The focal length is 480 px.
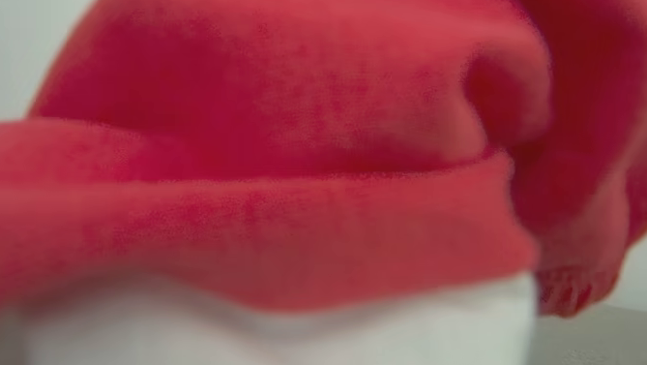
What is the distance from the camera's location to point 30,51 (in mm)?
549

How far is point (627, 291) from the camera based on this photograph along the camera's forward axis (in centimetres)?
63.5

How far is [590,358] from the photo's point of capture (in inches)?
18.60

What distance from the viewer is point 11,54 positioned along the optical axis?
21.66 inches

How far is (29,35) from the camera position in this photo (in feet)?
1.77
